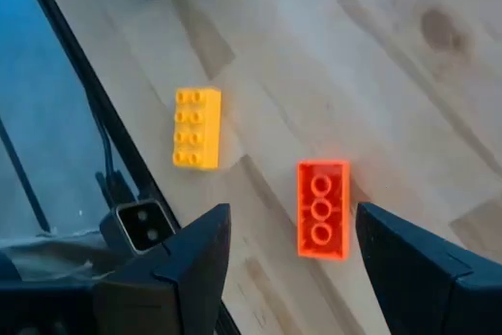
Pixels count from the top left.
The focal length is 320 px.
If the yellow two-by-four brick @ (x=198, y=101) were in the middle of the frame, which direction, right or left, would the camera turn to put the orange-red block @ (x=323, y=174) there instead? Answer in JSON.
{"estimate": "right"}

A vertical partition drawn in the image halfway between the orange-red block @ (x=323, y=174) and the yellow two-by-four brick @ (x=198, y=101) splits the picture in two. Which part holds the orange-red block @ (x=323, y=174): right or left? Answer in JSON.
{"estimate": "right"}

